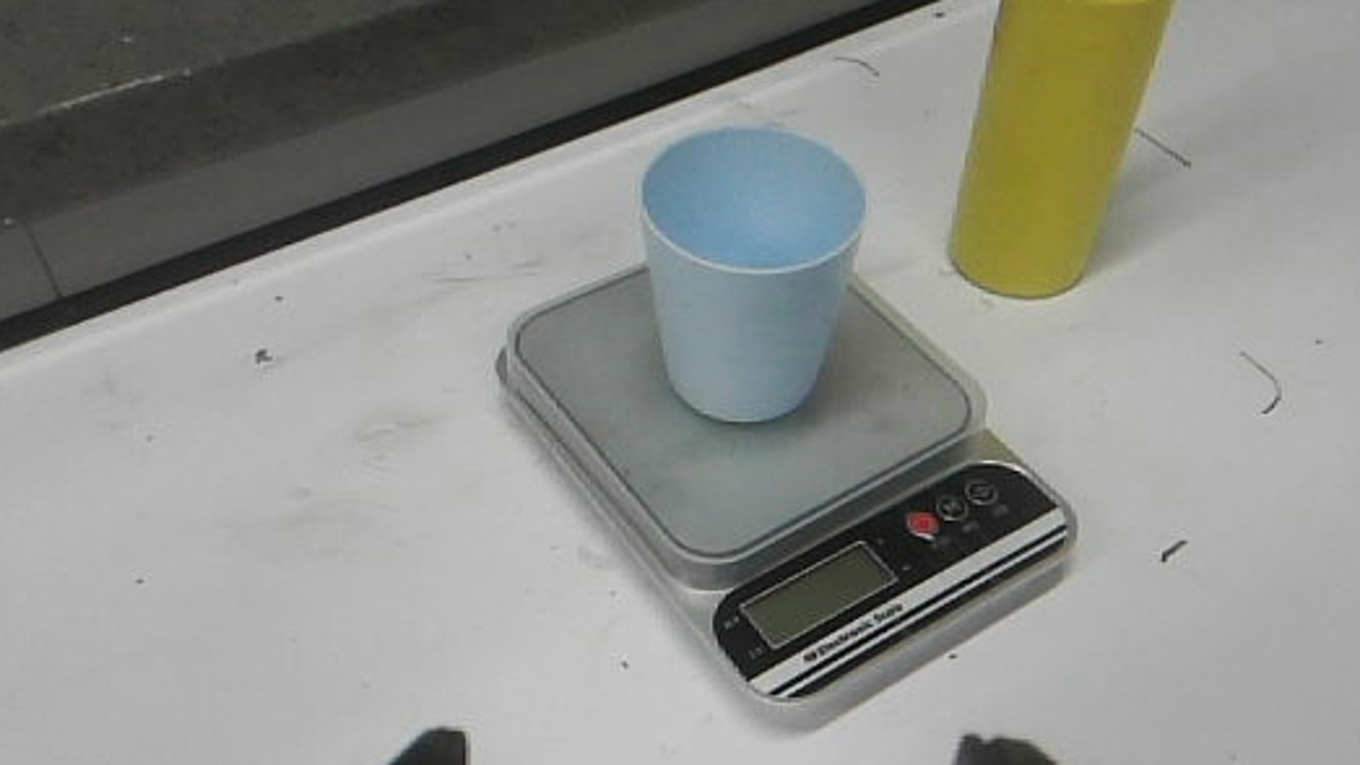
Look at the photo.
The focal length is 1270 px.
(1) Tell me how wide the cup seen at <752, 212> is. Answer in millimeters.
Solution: 65 millimeters
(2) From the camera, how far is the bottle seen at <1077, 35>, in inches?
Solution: 18.7 inches
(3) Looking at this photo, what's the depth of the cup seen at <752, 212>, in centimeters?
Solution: 45.5 centimeters
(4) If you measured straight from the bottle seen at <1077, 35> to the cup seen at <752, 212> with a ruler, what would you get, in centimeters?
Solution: 14.1 centimeters
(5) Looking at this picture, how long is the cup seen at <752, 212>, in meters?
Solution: 0.100 meters
